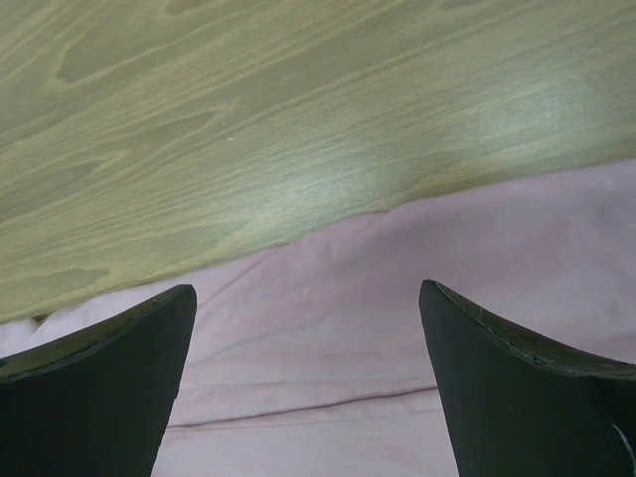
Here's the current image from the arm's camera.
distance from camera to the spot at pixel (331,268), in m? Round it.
The distance between the lens and the spot at pixel (331,268) is 0.24 m.
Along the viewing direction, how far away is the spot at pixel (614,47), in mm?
Seen from the camera, the spot at pixel (614,47) lies at a depth of 177 mm.
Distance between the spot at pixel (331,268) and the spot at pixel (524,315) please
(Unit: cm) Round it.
The 3D distance between the spot at pixel (331,268) and the spot at pixel (524,315) comes to 11 cm.
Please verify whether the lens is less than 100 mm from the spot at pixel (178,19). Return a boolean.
false
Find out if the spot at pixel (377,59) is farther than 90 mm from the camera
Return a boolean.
true
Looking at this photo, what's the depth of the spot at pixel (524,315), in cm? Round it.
Relative to the camera, the spot at pixel (524,315) sits at a depth of 21 cm.
